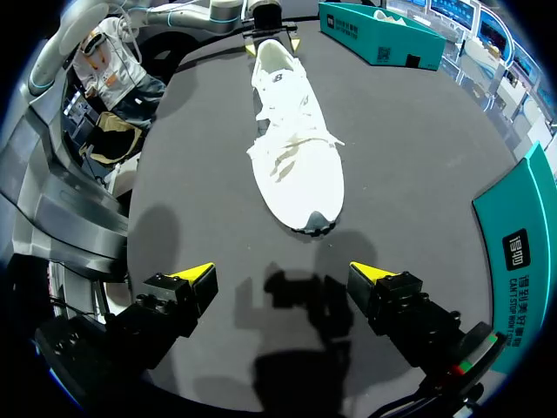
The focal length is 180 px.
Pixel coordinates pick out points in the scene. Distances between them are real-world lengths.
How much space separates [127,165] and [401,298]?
1086mm

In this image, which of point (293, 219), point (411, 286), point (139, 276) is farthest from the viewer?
point (139, 276)

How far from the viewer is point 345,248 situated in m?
0.202

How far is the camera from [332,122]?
278 mm

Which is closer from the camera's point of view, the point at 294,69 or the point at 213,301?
the point at 213,301

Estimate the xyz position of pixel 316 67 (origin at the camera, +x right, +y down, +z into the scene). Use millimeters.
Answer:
(83, -324, 360)

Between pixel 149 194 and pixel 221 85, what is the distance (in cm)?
31.5

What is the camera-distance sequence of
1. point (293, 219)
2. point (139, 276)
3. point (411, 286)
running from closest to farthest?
point (411, 286)
point (293, 219)
point (139, 276)

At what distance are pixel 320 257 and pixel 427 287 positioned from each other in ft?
0.503

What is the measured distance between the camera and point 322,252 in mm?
205

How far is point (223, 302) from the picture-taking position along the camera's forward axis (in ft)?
0.648

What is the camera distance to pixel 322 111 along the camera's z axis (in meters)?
0.292

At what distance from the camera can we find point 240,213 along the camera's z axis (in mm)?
241

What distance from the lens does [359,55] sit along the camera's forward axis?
1.196 ft

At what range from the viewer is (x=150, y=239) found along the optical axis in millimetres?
249

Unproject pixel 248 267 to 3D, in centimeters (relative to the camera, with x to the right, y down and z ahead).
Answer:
(-4.1, 8.2, 21.2)

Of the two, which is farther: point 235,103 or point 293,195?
point 235,103

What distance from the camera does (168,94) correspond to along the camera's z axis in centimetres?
44.9

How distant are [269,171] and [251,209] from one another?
0.071 m

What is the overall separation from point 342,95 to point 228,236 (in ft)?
1.054

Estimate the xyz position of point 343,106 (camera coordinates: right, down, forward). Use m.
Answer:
(0.110, -0.169, 0.291)

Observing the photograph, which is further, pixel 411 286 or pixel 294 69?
pixel 294 69

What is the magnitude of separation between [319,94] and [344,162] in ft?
0.547
